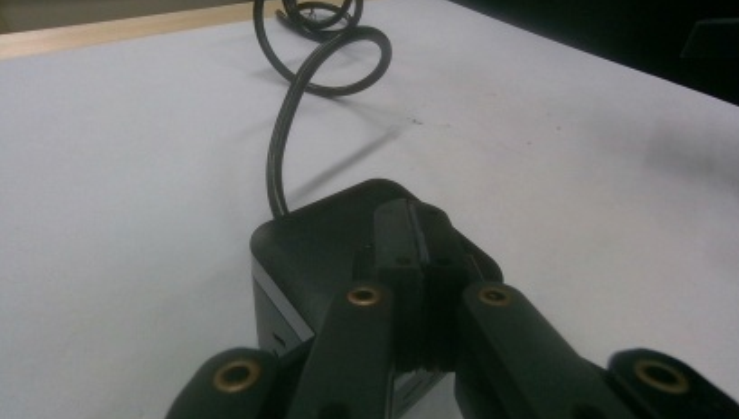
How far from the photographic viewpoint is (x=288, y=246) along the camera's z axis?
11.2 cm

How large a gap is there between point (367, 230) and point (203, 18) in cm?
41.3

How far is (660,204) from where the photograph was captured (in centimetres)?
26.6

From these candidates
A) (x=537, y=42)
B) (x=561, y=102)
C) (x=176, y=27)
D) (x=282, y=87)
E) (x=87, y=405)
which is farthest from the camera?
(x=537, y=42)

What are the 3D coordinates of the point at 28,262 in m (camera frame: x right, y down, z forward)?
(-0.141, 0.022, 0.161)

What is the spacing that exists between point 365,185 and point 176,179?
0.134 m

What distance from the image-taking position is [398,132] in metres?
0.280

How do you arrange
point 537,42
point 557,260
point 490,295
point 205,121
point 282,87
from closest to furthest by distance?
point 490,295 < point 557,260 < point 205,121 < point 282,87 < point 537,42

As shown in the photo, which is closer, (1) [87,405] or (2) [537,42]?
(1) [87,405]

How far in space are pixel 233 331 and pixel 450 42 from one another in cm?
39.3

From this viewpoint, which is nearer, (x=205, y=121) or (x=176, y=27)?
(x=205, y=121)

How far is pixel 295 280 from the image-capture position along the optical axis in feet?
0.343

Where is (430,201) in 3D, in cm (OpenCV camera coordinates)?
(3.6, -0.5, 23.1)

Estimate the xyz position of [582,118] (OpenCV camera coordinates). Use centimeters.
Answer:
(19.0, -8.1, 34.7)

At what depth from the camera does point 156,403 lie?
5.13 inches

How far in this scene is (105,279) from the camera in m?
0.161

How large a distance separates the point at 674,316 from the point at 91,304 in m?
0.266

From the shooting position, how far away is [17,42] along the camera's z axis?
13.26 inches

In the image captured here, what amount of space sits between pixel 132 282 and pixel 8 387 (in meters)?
0.048

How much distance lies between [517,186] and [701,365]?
128mm

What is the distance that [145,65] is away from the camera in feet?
0.959

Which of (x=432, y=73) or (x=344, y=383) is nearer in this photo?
(x=344, y=383)

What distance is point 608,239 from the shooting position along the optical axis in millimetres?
231
